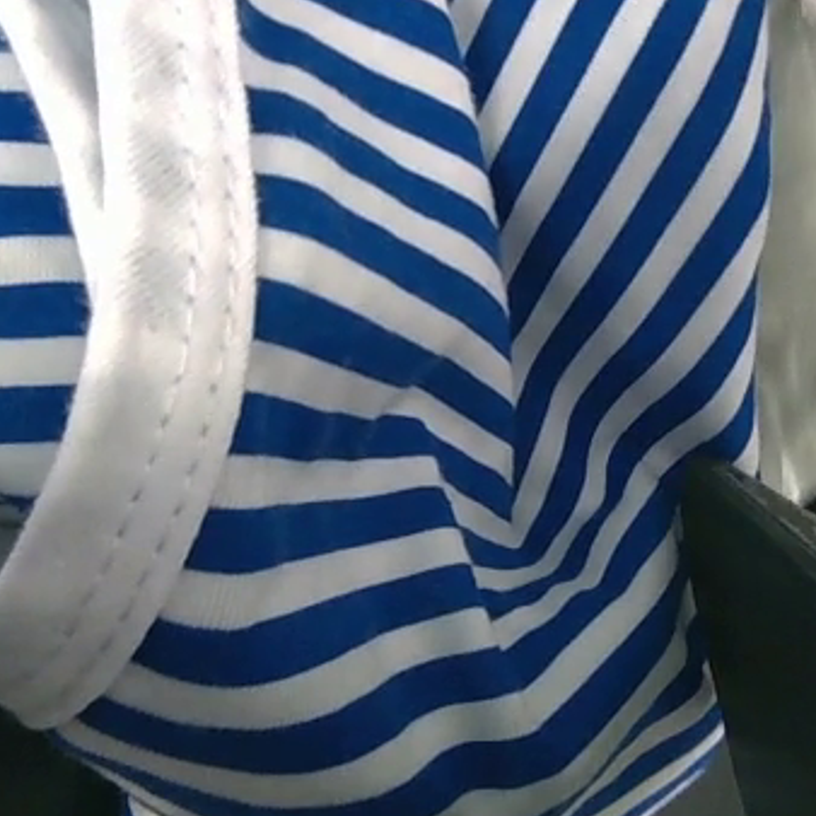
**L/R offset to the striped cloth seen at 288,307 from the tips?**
11 millimeters to the left

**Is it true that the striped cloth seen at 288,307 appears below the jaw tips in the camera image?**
no

